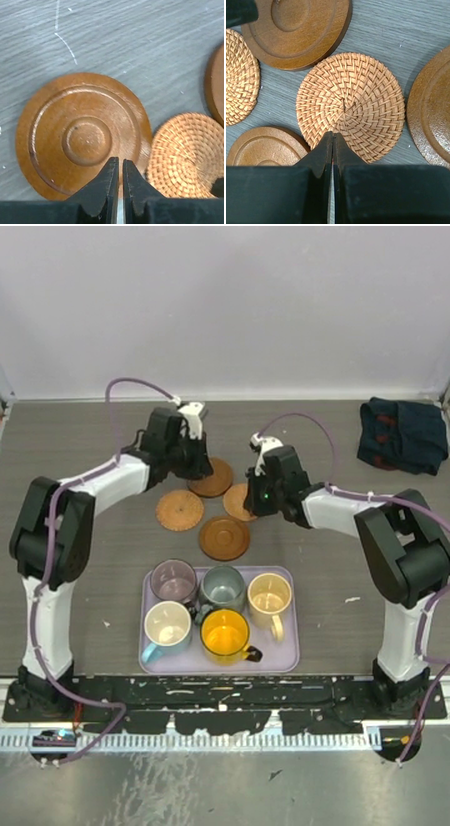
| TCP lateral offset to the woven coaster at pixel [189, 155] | right by 6.5 cm |
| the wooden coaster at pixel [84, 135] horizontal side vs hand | left |
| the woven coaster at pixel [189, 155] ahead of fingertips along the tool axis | 4.4 cm |
